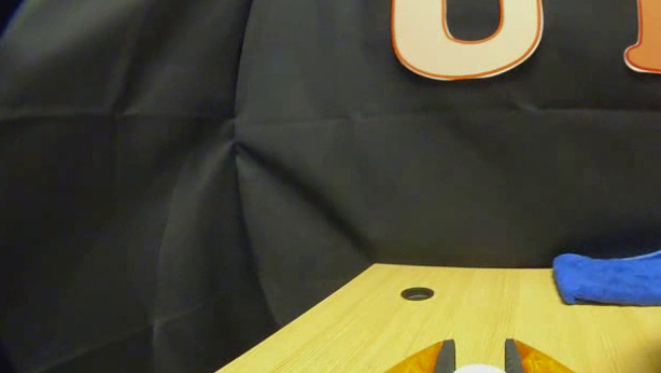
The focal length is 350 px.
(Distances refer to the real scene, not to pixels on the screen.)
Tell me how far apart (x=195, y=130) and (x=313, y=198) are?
28.4 cm

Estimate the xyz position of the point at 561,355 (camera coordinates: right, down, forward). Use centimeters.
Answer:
(23.1, 21.5, 26.9)

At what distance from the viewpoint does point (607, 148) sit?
41.6 centimetres

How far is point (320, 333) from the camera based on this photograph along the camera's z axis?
42.7cm

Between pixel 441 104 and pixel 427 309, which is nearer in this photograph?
pixel 427 309

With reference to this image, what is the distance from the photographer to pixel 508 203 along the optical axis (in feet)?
1.762

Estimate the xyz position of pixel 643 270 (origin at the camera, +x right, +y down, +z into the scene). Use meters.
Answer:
(0.463, 0.151, 0.349)

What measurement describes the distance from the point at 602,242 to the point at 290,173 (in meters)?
0.615

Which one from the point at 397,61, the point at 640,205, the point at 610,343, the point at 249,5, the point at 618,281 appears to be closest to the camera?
the point at 610,343

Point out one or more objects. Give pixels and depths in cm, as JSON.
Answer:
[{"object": "folded blue towel", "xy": [655, 271], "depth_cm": 32.8}, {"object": "pale wood-grain desk", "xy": [299, 368], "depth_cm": 33.7}]

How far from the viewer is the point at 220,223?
0.662m

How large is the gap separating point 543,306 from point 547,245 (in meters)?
0.166

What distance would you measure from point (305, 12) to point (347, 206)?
46.8 cm

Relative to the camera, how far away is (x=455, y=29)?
1.713 ft

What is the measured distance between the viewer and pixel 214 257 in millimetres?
642

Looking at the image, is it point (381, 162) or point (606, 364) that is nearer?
point (606, 364)

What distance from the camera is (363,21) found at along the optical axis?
0.614m

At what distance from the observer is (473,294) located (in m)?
0.494
